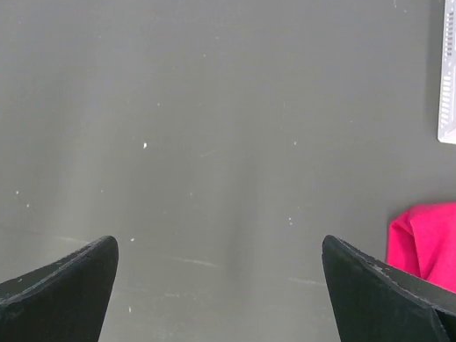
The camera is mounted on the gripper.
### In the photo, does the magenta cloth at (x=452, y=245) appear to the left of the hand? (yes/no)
no

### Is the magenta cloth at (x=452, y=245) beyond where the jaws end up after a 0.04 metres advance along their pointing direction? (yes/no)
yes

